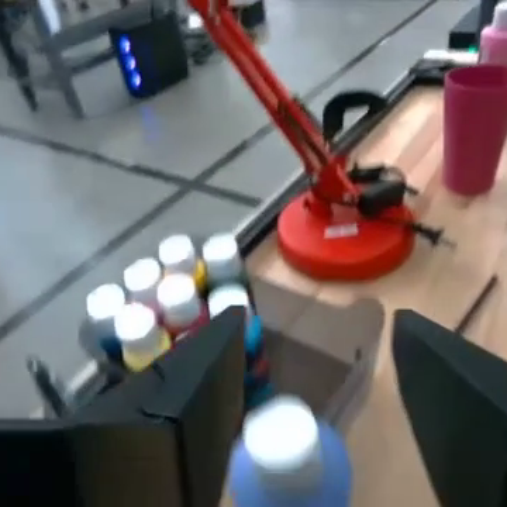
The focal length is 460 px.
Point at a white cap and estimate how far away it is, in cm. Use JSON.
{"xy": [282, 444], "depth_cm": 15.6}
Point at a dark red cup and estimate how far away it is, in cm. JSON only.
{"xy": [476, 90], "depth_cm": 44.9}
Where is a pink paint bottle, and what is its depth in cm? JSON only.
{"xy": [504, 34], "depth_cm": 54.6}
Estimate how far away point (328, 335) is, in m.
0.402
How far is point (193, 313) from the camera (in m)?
0.320
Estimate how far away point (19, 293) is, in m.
1.823
